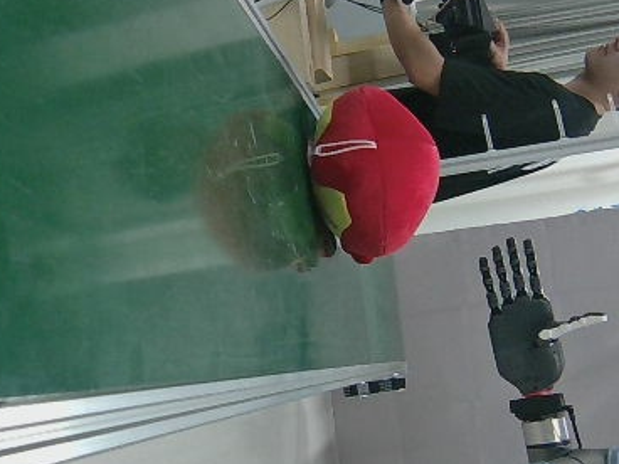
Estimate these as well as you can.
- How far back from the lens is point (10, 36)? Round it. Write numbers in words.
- Twenty-two centimetres
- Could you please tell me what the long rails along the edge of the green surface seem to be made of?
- Metal, likely aluminium
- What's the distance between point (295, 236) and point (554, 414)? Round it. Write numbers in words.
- Seventy-seven centimetres
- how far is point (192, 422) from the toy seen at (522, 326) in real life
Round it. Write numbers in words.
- One hundred two centimetres
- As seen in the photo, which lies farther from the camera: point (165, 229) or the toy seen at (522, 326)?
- The toy seen at (522, 326)
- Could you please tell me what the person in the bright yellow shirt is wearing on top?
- The shirt is black, not yellow
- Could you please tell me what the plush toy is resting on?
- A shiny green surface
